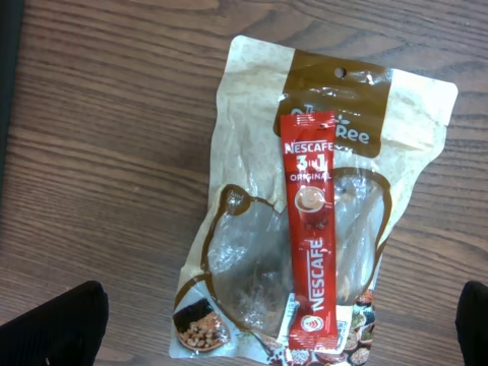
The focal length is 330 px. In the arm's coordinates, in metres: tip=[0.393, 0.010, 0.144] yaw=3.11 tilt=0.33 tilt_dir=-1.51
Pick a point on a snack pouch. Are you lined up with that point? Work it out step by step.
Snack pouch: pixel (389, 105)
Where the gripper would land: (281, 211)
Error right in the image ≈ 0.071 m
Error up in the image ≈ 0.069 m
Image right, in the arm's axes = (cos(yaw), sin(yaw)) = (cos(3.11), sin(3.11)) = (-1.000, 0.032)
Image up, in the arm's axes = (-sin(yaw), cos(yaw)) = (-0.032, -1.000)
Move = error right × image right + error up × image up = 0.071 × (-1.000, 0.032) + 0.069 × (-0.032, -1.000) = (-0.073, -0.067) m
New position = tip + move = (0.393, 0.010) + (-0.073, -0.067) = (0.320, -0.057) m
Distance to move = √((-0.073)² + (-0.067)²) = 0.099 m
Lined up (within 0.02 m)? 0.099 ≥ 0.02, so no
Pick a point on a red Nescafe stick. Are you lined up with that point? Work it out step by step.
Red Nescafe stick: pixel (306, 128)
Where the gripper would land: (281, 211)
Error right in the image ≈ 0.015 m
Error up in the image ≈ 0.054 m
Image right, in the arm's axes = (cos(yaw), sin(yaw)) = (cos(3.11), sin(3.11)) = (-1.000, 0.032)
Image up, in the arm's axes = (-sin(yaw), cos(yaw)) = (-0.032, -1.000)
Move = error right × image right + error up × image up = 0.015 × (-1.000, 0.032) + 0.054 × (-0.032, -1.000) = (-0.017, -0.054) m
New position = tip + move = (0.393, 0.010) + (-0.017, -0.054) = (0.376, -0.044) m
Distance to move = √((-0.017)² + (-0.054)²) = 0.057 m
Lined up (within 0.02 m)? 0.057 ≥ 0.02, so no
